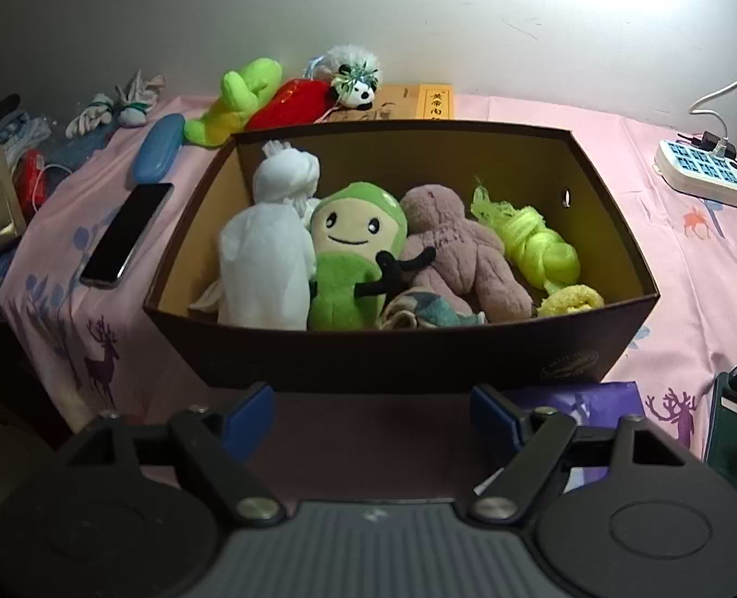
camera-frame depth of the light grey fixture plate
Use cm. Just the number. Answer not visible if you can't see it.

not visible

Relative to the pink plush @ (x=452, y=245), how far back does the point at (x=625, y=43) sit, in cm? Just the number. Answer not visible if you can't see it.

12.9

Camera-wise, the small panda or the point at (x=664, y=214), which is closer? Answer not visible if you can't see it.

point at (x=664, y=214)

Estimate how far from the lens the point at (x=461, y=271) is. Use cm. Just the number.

32.1

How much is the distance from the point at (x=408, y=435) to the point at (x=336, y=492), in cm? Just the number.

6.5

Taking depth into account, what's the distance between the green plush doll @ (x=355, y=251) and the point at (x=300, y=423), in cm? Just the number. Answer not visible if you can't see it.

13.4

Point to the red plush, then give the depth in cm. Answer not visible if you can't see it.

(x=288, y=101), 52.5cm

